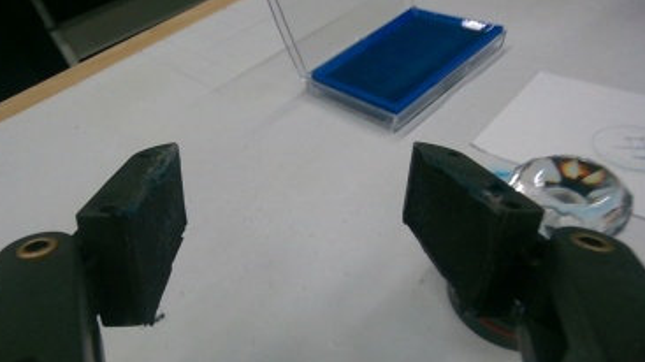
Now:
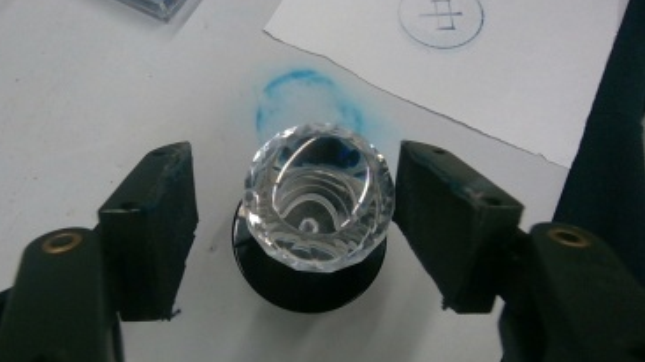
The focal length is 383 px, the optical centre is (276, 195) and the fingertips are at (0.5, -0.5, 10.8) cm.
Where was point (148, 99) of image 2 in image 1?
[377, 174]
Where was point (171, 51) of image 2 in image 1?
[397, 149]
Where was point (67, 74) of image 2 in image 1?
[320, 154]
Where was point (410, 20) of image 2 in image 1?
[604, 149]
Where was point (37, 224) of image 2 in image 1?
[287, 239]
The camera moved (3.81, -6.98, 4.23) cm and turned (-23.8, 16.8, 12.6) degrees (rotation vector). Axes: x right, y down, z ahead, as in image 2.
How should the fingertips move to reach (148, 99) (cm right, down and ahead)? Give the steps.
Same point in image 1: (377, 174)
Lens distortion: small
Corrected for the turn = (377, 174) rotated by (23.8, -16.8, -12.6) degrees = (240, -8)
Shift in y = -8 - 99 = -107 px
Pixels from centre = -8 - 195 = -203 px
Depth = (focal length · move down - pixels from centre · move ahead) / shift = (383 · (-6.98) - (-203) · 4.23) / (-107) = (-2673.34 - (-858.69)) / (-107) = -1814.65 / (-107) = 17.0 cm
Right of the camera = (x - centre x) · depth / focal length = (148 - 276) · 17.0 / 383 = -5.7 cm
Down from the camera = (y - centre y) · depth / focal length = (99 - 195) · 17.0 / 383 = -4.3 cm
Offset = (right, down, depth) - fingertips = (-5.7, -4.3, 17.0) - (0.5, -0.5, 10.8) = (-6.2, -3.8, 6.2) cm
Is that point where the fingertips would close? no
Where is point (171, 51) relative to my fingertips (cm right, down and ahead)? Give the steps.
Same point in image 1: (397, 149)
Lens distortion: small
Corrected for the turn = (397, 149) rotated by (23.8, -16.8, -12.6) degrees = (256, -42)
Shift in y = -42 - 51 = -93 px
Pixels from centre = -42 - 195 = -237 px
Depth = (focal length · move down - pixels from centre · move ahead) / shift = (383 · (-6.98) - (-237) · 4.23) / (-93) = (-2673.34 - (-1002.51)) / (-93) = -1670.83 / (-93) = 18.0 cm
Right of the camera = (x - centre x) · depth / focal length = (171 - 276) · 18.0 / 383 = -4.9 cm
Down from the camera = (y - centre y) · depth / focal length = (51 - 195) · 18.0 / 383 = -6.8 cm
Offset = (right, down, depth) - fingertips = (-4.9, -6.8, 18.0) - (0.5, -0.5, 10.8) = (-5.4, -6.3, 7.2) cm
Is that point where the fingertips would close? no
